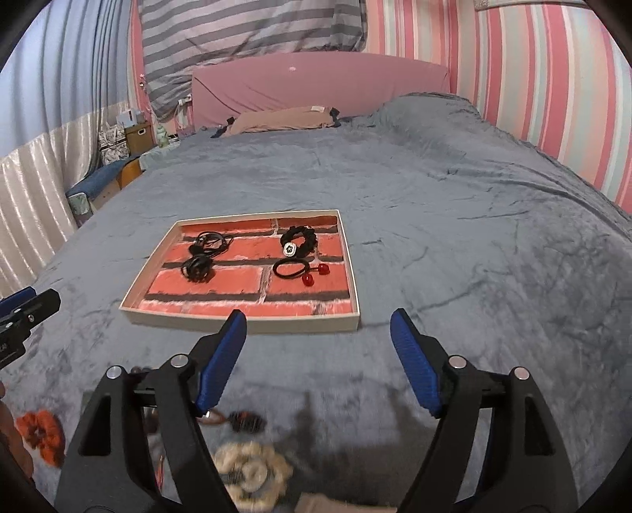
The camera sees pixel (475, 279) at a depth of 13 inches.
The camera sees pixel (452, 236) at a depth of 16 inches.
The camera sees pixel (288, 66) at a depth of 54 inches.
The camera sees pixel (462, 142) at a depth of 26 inches.
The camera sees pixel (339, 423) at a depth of 7 inches.
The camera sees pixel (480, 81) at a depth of 40 inches.
